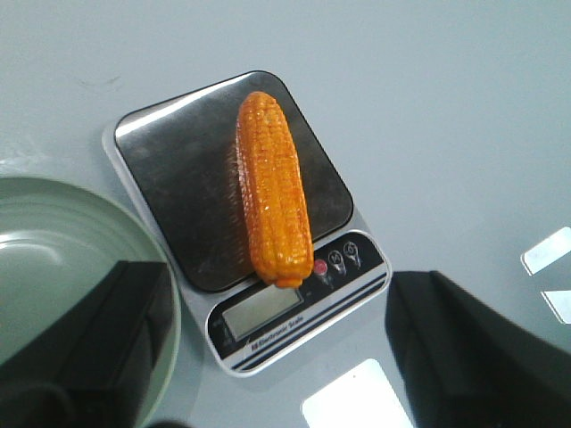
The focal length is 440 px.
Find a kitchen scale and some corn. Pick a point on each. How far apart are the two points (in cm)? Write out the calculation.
Kitchen scale: pixel (169, 149), depth ≈ 30.2 cm
Corn: pixel (280, 242), depth ≈ 26.0 cm
Difference in the image plane ≈ 9.7 cm
Depth difference = 30.2 − 26.0 = 4.2 cm
Total distance = √(difference in the image plane² + depth difference²) = √(9.7² + 4.2²) = 10.6 cm
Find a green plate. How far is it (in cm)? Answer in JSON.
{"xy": [64, 235], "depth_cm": 29.5}
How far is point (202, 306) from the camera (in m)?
0.288
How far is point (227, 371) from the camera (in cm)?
28.0
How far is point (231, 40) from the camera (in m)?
0.391
